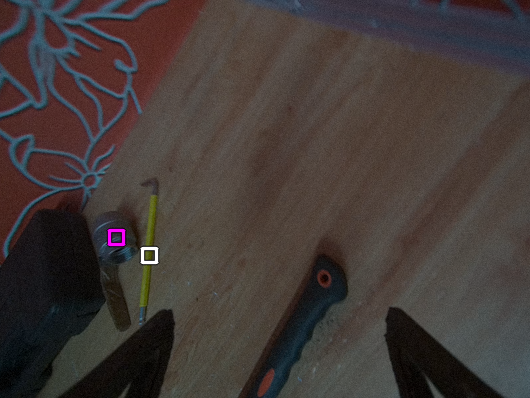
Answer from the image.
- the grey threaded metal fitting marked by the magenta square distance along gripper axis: 7.1 inches.
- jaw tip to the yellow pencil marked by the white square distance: 11.1 inches.
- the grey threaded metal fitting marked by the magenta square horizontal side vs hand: Left.
